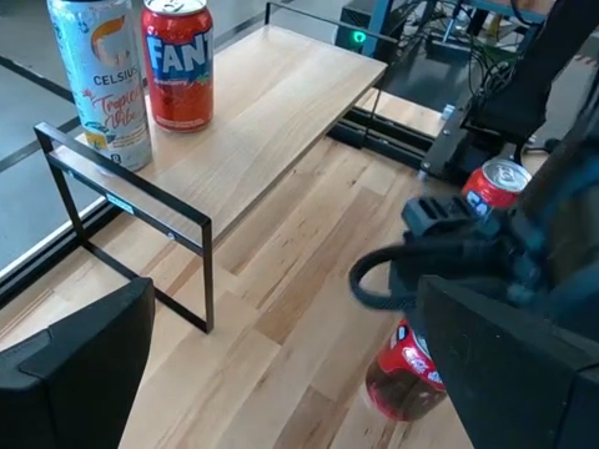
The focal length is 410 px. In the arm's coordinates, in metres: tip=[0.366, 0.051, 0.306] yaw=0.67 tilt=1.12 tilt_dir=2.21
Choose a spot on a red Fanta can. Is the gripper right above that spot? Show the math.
Red Fanta can: at (179, 62)
Where the gripper would land: below the picture
Gap right in the picture ~ -0.069 m
Gap up in the picture ~ 0.293 m
Picture right, in the arm's axes = (cos(yaw), sin(yaw)) = (cos(0.67), sin(0.67)) = (0.784, 0.621)
Picture up, in the arm's axes = (-sin(yaw), cos(yaw)) = (-0.621, 0.784)
Move = gap right * picture right + gap up * picture up = -0.069 * (0.784, 0.621) + 0.293 * (-0.621, 0.784) = (-0.236, 0.187) m
Goal = tip + move = (0.366, 0.051) + (-0.236, 0.187) = (0.130, 0.238) m
Distance to move = sqrt((-0.236)**2 + 0.187**2) = 0.301 m
Lined up (within 0.02 m)? 0.301 >= 0.02, so no
